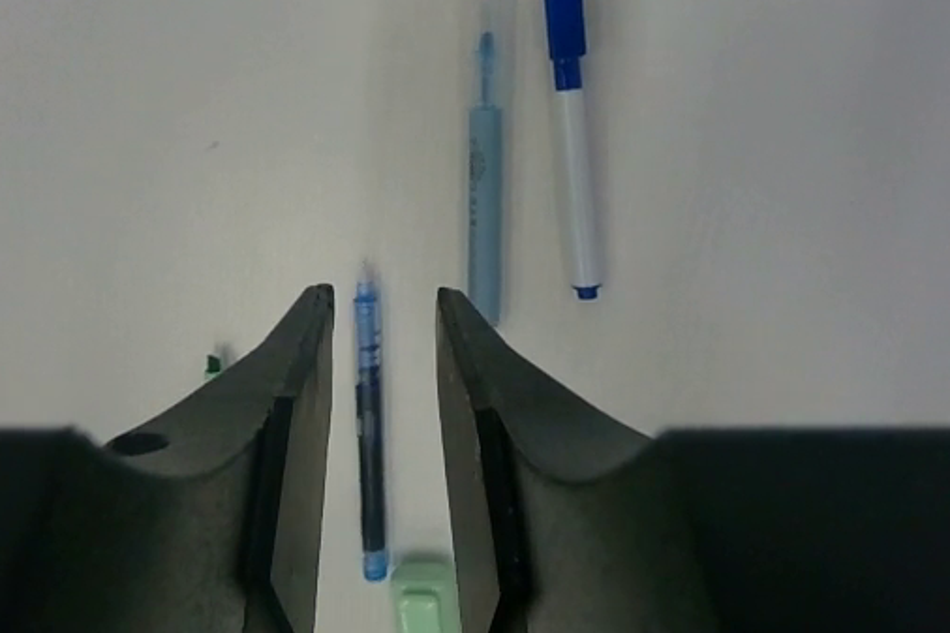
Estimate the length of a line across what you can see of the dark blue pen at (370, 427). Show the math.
Physical size ≈ 12.0 cm
Opposite edges: (365, 271), (376, 581)
Size in the image = sqrt((376 - 365)^2 + (581 - 271)^2) = 310 px
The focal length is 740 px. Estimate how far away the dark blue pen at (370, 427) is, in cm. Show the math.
Distance = focal length * physical size / size in the image = 740 * 12.0 / 310 = 28.6 cm
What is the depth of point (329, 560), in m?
0.287
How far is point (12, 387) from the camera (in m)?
0.304
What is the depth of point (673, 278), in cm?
25.1
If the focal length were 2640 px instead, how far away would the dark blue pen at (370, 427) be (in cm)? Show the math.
Distance = focal length * physical size / size in the image = 2640 * 12.0 / 310 = 102.2 cm
